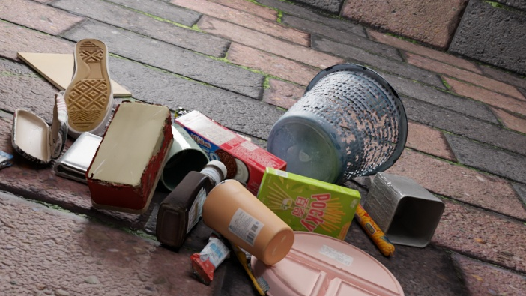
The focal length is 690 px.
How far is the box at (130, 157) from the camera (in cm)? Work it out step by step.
Edges: (149, 103), (112, 210)
Actual span ≈ 16.4 cm
Span in pixels = √((149 - 112)² + (210 - 103)²) = 113 px
Depth = focal length · actual span / span in pixels = 690 · 16.4 / 113 = 100.1 cm
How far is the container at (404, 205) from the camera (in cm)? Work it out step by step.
Edges: (366, 195), (437, 226)
Actual span ≈ 13.5 cm
Span in pixels = √((437 - 366)² + (226 - 195)²) = 77 px
Depth = focal length · actual span / span in pixels = 690 · 13.5 / 77 = 121.0 cm
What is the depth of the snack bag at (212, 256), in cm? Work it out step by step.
Edges: (222, 238), (196, 276)
Actual span ≈ 6.2 cm
Span in pixels = √((222 - 196)² + (276 - 238)²) = 46 px
Depth = focal length · actual span / span in pixels = 690 · 6.2 / 46 = 93.0 cm
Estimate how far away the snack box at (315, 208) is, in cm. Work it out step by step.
Edges: (258, 191), (354, 217)
Actual span ≈ 15.8 cm
Span in pixels = √((354 - 258)² + (217 - 191)²) = 99 px
Depth = focal length · actual span / span in pixels = 690 · 15.8 / 99 = 110.1 cm
